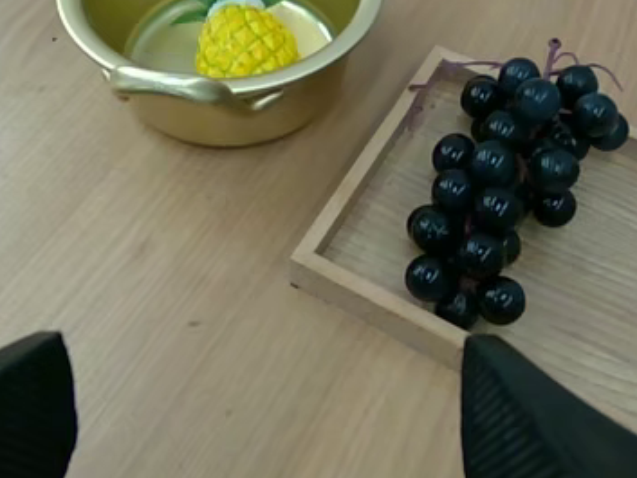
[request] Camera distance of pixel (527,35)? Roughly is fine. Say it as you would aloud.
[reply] Four hundred thirty millimetres
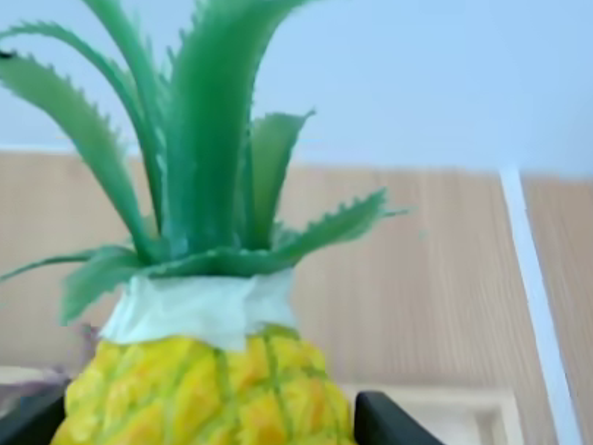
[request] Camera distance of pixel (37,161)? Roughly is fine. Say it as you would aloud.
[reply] Three hundred eighty-four millimetres
